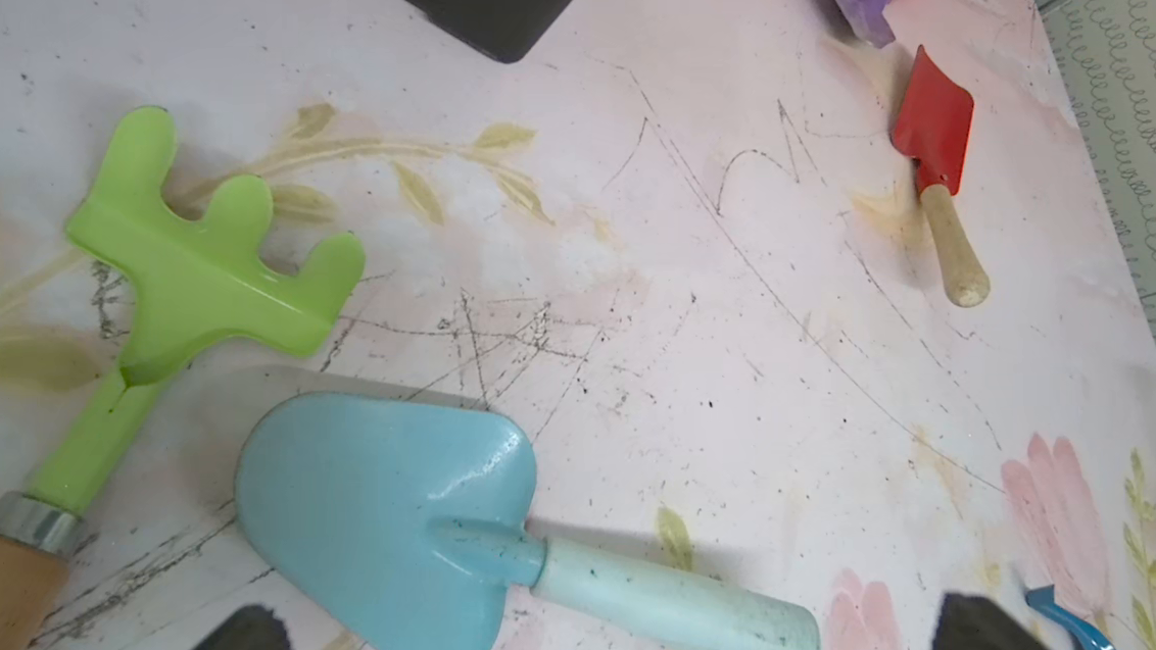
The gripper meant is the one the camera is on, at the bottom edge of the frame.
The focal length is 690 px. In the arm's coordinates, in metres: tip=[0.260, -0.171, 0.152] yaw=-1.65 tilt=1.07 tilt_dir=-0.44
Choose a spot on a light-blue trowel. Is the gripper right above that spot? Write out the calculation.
Light-blue trowel: at (386, 523)
Where the gripper would land: (370, 644)
Offset right in the picture ≈ 0.001 m
Offset up in the picture ≈ 0.029 m
Picture right, in the arm's axes = (cos(yaw), sin(yaw)) = (cos(-1.65), sin(-1.65)) = (-0.079, -0.997)
Picture up, in the arm's axes = (-sin(yaw), cos(yaw)) = (0.997, -0.079)
Move = offset right × picture right + offset up × picture up = 0.001 × (-0.079, -0.997) + 0.029 × (0.997, -0.079) = (0.029, -0.003) m
Target = tip + move = (0.260, -0.171) + (0.029, -0.003) = (0.289, -0.174) m
Length of the move = √(0.029² + (-0.003)²) = 0.029 m
Lined up (within 0.02 m)? 0.029 ≥ 0.02, so no
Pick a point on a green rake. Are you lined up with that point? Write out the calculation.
Green rake: at (208, 268)
Where the gripper would land: (370, 644)
Offset right in the picture ≈ -0.061 m
Offset up in the picture ≈ 0.088 m
Picture right, in the arm's axes = (cos(yaw), sin(yaw)) = (cos(-1.65), sin(-1.65)) = (-0.079, -0.997)
Picture up, in the arm's axes = (-sin(yaw), cos(yaw)) = (0.997, -0.079)
Move = offset right × picture right + offset up × picture up = -0.061 × (-0.079, -0.997) + 0.088 × (0.997, -0.079) = (0.093, 0.054) m
Target = tip + move = (0.260, -0.171) + (0.093, 0.054) = (0.353, -0.117) m
Length of the move = √(0.093² + 0.054²) = 0.108 m
Lined up (within 0.02 m)? 0.108 ≥ 0.02, so no
